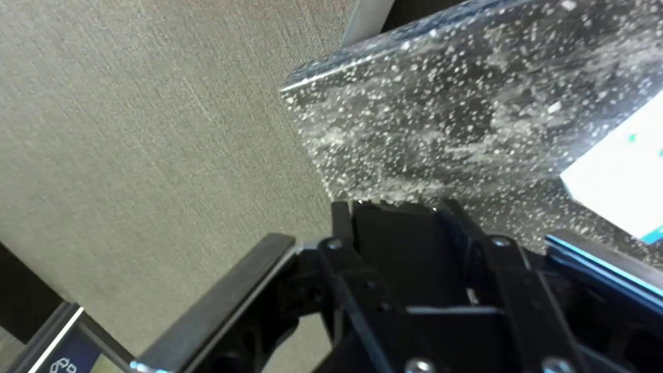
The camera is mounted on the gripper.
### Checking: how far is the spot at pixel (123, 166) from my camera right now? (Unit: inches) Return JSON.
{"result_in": 54.0}

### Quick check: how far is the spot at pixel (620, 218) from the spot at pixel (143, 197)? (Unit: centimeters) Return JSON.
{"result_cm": 151.0}

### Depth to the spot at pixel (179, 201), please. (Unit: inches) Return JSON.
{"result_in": 55.9}

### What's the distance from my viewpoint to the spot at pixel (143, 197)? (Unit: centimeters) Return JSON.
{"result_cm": 143.9}

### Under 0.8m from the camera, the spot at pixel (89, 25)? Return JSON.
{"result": false}

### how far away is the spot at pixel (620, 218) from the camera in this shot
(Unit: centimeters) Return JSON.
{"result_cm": 21.0}

